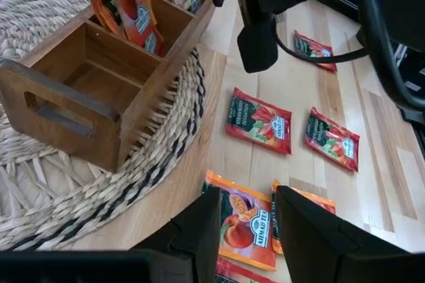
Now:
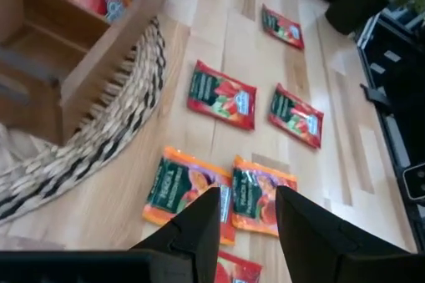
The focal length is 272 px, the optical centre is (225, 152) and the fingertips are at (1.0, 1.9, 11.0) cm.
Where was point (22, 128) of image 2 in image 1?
[81, 156]
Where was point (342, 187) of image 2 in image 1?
[383, 212]
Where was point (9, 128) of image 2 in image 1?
[71, 157]
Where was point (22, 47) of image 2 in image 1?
[83, 83]
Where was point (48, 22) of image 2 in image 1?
[105, 61]
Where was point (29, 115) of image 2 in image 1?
[91, 145]
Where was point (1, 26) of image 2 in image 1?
[67, 66]
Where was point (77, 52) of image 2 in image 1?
[128, 85]
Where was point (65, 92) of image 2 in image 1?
[124, 125]
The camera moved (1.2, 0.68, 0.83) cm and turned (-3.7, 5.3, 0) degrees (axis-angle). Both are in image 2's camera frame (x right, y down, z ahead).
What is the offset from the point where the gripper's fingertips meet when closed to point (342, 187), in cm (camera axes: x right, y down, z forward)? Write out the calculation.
In image 1: (383, 212)
Lens distortion: small
With the camera's turn undone = (383, 212) rotated by (3.7, -5.3, 0) degrees = (349, 191)
Parallax in x = 349 - 342 = 7 px, too small to triangulate
Estimated depth: about 31.1 cm
Right of the camera = (x - centre x) * depth / focal length = (342 - 225) * 31.1 / 272 = 13.4 cm
Down from the camera = (y - centre y) * depth / focal length = (187 - 152) * 31.1 / 272 = 4.0 cm
Offset = (right, down, depth) - fingertips = (13.4, 4.0, 31.1) - (1.0, 1.9, 11.0) = (12.4, 2.1, 20.1) cm
Between the fingers? no
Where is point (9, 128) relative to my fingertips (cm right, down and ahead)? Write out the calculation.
In image 1: (71, 157)
Lens distortion: small
With the camera's turn undone = (71, 157) rotated by (3.7, -5.3, 0) degrees = (36, 139)
Parallax in x = 36 - 9 = 27 px
Pixels from centre = 36 - 225 = -189 px
Depth = (focal length * move right - pixels from centre * move ahead) / parallax = (272 * 1.2 - (-189) * 0.83) / 27 = (326.4 - (-156.87)) / 27 = 483.27 / 27 = 17.9 cm
Right of the camera: about -14.4 cm
Down from the camera: about -1.6 cm
Offset = (right, down, depth) - fingertips = (-14.4, -1.6, 17.9) - (1.0, 1.9, 11.0) = (-15.4, -3.5, 6.9) cm
Between the fingers? no
